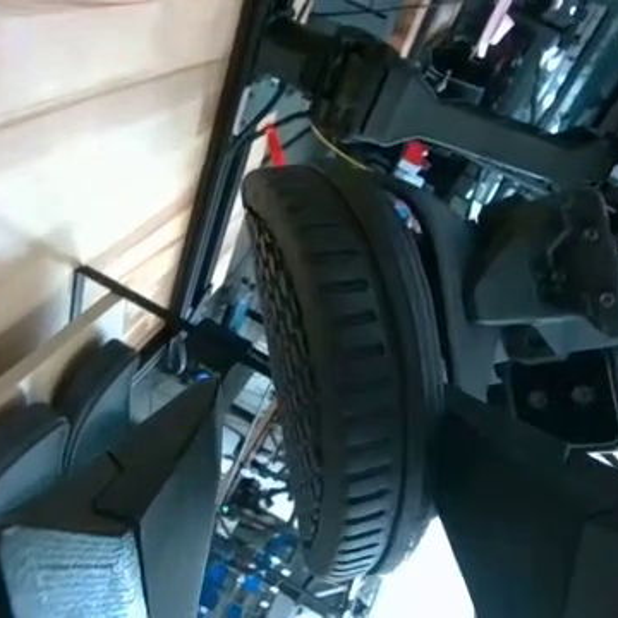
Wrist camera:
**Relative to the gripper's current aim, how far over and up or down is the textured footbed at (345, 299)?
1) 0 in right; 1 in down 2) 0 in right; 1 in up**
2

**Compute the depth of the textured footbed at (345, 299) in camera coordinates.
1) 4 in 2) 2 in**
1

